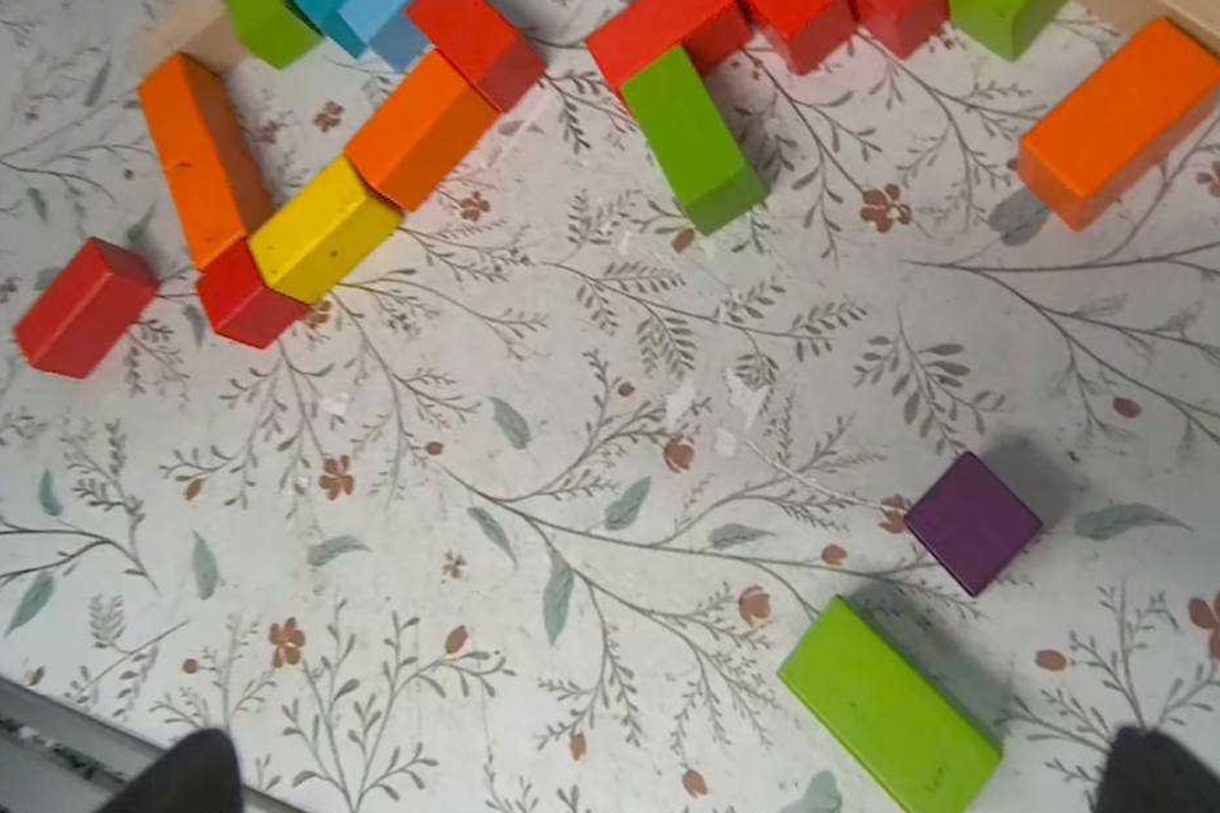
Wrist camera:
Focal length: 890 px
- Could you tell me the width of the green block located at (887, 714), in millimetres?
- Best guess: 30 mm.
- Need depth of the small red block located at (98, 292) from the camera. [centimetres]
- The depth is 41.8 cm.
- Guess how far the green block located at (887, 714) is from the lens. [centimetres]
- The green block located at (887, 714) sits about 25.7 cm away.
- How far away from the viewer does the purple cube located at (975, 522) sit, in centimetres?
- 26.5 cm or so.
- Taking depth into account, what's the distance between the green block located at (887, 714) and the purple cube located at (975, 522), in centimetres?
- Around 5.8 cm.
